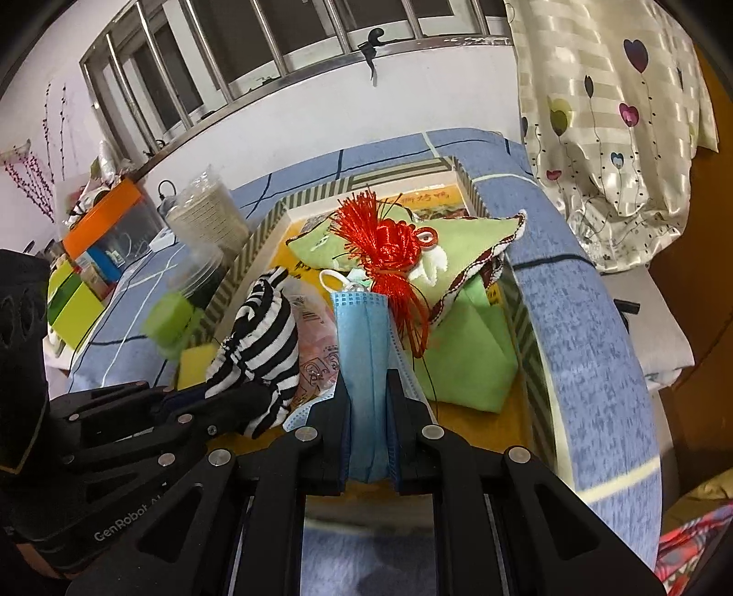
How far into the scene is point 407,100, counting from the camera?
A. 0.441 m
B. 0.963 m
A
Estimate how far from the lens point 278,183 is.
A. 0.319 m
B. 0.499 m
B
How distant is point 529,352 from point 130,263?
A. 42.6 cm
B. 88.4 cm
B
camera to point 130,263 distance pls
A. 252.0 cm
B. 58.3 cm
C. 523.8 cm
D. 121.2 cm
B
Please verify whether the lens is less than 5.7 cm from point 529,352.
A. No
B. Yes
A
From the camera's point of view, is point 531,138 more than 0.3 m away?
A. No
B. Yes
B
